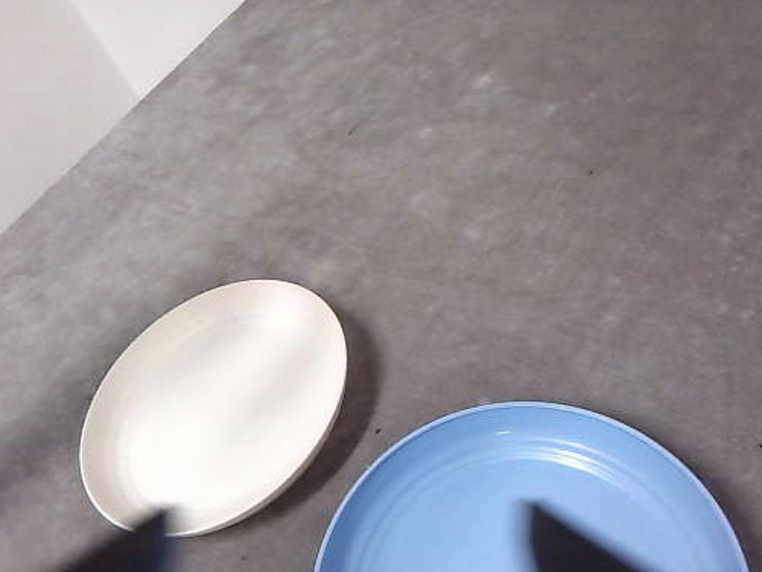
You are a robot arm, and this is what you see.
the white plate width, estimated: 19.7 cm
